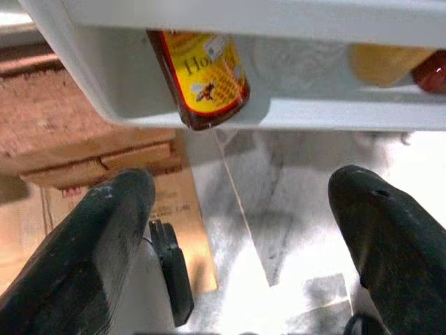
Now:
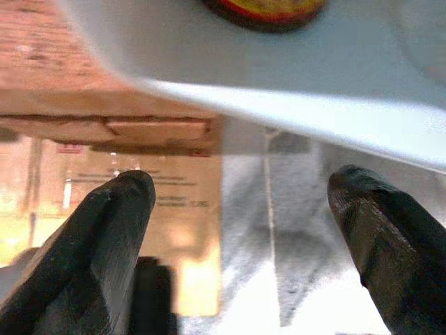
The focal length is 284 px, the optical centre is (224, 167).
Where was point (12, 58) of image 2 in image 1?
[36, 132]
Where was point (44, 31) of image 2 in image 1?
[52, 111]
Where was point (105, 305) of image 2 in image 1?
on the gripper
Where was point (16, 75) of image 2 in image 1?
[41, 140]
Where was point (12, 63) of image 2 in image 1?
[37, 134]
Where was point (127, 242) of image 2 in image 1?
on the gripper
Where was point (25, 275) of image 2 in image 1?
on the gripper
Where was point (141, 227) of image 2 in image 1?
on the gripper
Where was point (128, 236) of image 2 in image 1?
on the gripper
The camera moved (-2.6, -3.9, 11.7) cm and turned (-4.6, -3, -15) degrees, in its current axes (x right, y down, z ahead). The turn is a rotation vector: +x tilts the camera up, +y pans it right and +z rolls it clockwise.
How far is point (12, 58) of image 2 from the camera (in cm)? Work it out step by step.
Same point in image 1: (36, 132)
Lens distortion: small
Corrected for the turn = (36, 132) rotated by (4.6, 3, 15) degrees = (71, 65)
Parallax in x = 71 - 12 = 59 px
Pixels from centre = 71 - 224 = -153 px
Depth = (focal length · move right - pixels from centre · move ahead) / parallax = (284 · (-2.6) - (-153) · 11.7) / 59 = (-738.4 - (-1790.1)) / 59 = 1051.7 / 59 = 17.8 cm
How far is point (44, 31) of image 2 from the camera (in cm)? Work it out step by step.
Same point in image 1: (52, 111)
Lens distortion: small
Corrected for the turn = (52, 111) rotated by (4.6, 3, 15) degrees = (91, 48)
Parallax in x = 91 - 44 = 47 px
Pixels from centre = 91 - 224 = -133 px
Depth = (focal length · move right - pixels from centre · move ahead) / parallax = (284 · (-2.6) - (-133) · 11.7) / 47 = (-738.4 - (-1556.1)) / 47 = 817.7 / 47 = 17.4 cm
